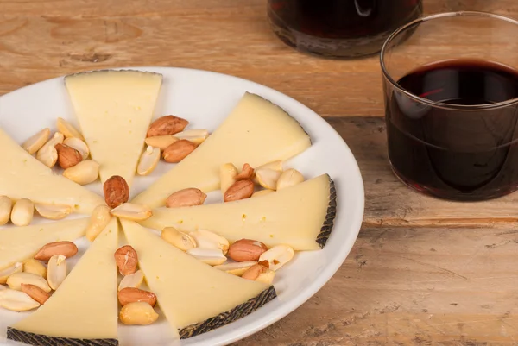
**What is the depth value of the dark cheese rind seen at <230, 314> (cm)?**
50.5

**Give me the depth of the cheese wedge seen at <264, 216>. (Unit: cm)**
56.0

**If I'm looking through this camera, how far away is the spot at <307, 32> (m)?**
0.699

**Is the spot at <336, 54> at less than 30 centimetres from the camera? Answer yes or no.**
no

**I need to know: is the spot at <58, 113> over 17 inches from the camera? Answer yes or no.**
yes

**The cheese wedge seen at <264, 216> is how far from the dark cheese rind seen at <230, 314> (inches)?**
2.7

